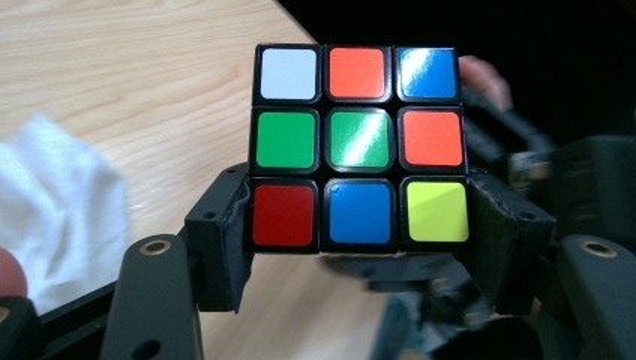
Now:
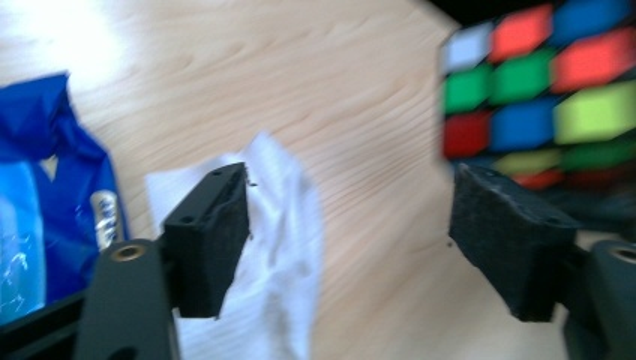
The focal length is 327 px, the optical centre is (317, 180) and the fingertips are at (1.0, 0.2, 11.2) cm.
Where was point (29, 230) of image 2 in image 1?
out of view
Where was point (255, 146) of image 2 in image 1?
[31, 133]
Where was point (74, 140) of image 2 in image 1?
out of view
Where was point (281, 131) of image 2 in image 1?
[81, 114]
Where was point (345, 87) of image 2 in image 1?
[171, 70]
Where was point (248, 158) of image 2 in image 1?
[21, 146]
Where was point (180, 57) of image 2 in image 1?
out of view
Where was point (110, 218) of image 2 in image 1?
out of view
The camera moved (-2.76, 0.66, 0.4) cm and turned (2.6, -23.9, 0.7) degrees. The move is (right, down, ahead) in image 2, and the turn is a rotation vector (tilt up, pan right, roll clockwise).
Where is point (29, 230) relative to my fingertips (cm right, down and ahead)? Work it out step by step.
In image 1: out of view, so can't triangulate
Estimated depth ≈ 11.9 cm
Right of the camera = (x - centre x) · depth / focal length = (29 - 317) · 11.9 / 327 = -10.5 cm
Down from the camera = (y - centre y) · depth / focal length = (230 - 180) · 11.9 / 327 = 1.8 cm
Offset = (right, down, depth) - fingertips = (-10.5, 1.8, 11.9) - (1.0, 0.2, 11.2) = (-11.5, 1.6, 0.7) cm
Would closing now pinch that exact spot? no
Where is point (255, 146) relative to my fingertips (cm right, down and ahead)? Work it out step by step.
In image 1: (31, 133)
Lens distortion: small
Without the rotation = (31, 133) rotated by (-2.6, 23.9, -0.7) degrees = (216, 159)
Disparity in x = 216 - 255 = -39 px
Pixels from centre = 216 - 317 = -101 px
Depth = (focal length · move right - pixels from centre · move ahead) / disparity = (327 · (-2.76) - (-101) · 0.4) / (-39) = (-902.52 - (-40.4)) / (-39) = -862.12 / (-39) = 22.1 cm
Right of the camera = (x - centre x) · depth / focal length = (255 - 317) · 22.1 / 327 = -4.2 cm
Down from the camera = (y - centre y) · depth / focal length = (146 - 180) · 22.1 / 327 = -2.3 cm
Offset = (right, down, depth) - fingertips = (-4.2, -2.3, 22.1) - (1.0, 0.2, 11.2) = (-5.2, -2.5, 10.9) cm
Would closing now pinch that exact spot? no
